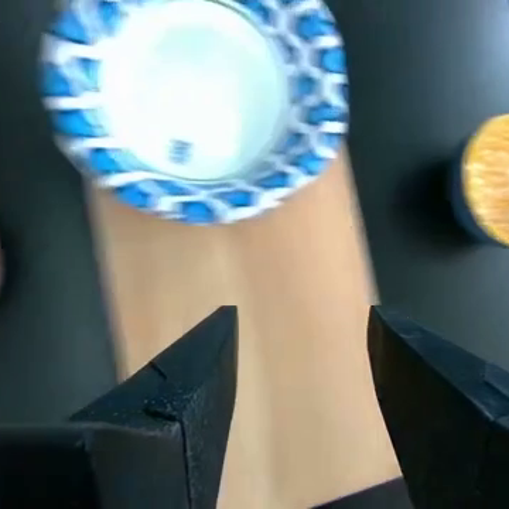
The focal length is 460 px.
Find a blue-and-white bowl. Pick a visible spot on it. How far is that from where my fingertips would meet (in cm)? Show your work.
Where the fingertips would meet: pixel (315, 332), depth ≈ 10.9 cm
Blue-and-white bowl: pixel (195, 85), depth ≈ 32.5 cm
Ahead = object depth − fingertip depth = 32.5 − 10.9 = 21.6 cm
Right of the fingertips ≈ -6.4 cm
Down from the fingertips ≈ -13.8 cm
Straight-line distance = √(ahead² + right² + down²) = √(21.6² + (-6.4)² + (-13.8)²) = 26.4 cm
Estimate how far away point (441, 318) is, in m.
0.424
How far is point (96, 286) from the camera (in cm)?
35.8
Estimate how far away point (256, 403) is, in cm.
33.6
